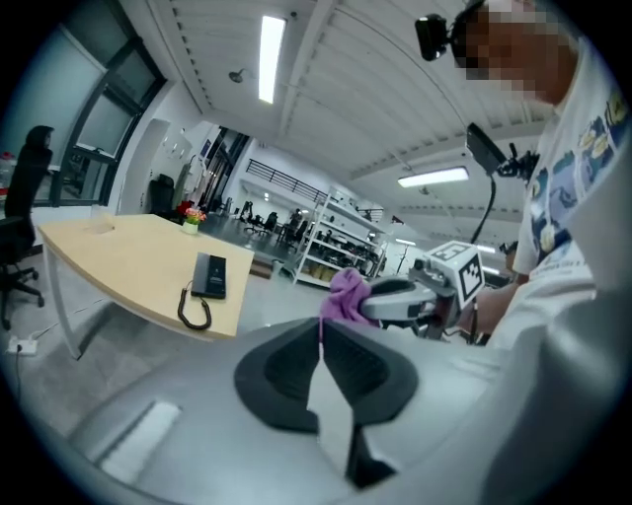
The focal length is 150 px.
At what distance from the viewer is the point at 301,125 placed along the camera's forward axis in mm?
2223

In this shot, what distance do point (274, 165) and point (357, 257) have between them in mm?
4153

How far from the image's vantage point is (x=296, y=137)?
264.7cm

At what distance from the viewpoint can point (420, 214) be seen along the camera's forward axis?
132.39 inches

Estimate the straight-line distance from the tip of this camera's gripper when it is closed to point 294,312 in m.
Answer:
2.003

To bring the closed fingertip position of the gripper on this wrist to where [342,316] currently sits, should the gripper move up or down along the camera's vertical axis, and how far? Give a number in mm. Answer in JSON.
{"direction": "down", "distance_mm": 34}

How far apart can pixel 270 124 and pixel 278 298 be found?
3.263 meters

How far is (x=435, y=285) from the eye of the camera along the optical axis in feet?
0.580

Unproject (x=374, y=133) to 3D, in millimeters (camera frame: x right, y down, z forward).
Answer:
(842, -1694, 1814)

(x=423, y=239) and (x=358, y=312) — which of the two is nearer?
(x=358, y=312)

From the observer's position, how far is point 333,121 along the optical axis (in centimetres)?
190.7

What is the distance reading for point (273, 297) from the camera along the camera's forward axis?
2.080m

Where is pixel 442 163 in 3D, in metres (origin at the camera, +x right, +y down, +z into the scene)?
(1.799, -1.220, 1.601)

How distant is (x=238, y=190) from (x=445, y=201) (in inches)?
237.41

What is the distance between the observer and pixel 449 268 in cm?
16.8

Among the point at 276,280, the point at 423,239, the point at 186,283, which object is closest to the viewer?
the point at 186,283

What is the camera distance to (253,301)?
5.771ft

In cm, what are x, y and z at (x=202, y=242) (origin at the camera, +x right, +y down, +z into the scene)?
(-80.3, -3.9, 89.3)

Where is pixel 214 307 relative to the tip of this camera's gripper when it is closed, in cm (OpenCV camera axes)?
(-32.9, 13.3, 28.3)

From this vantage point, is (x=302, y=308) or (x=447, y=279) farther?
(x=302, y=308)

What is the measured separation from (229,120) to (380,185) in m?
3.704

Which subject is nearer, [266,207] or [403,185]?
[403,185]

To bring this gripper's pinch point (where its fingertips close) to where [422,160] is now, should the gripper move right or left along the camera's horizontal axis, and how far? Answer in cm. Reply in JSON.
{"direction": "right", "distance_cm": 146.9}

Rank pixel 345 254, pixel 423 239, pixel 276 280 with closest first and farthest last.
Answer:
pixel 276 280 → pixel 345 254 → pixel 423 239

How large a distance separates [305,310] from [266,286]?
0.768 m

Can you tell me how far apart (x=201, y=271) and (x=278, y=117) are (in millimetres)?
2992

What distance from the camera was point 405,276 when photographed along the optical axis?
217 millimetres
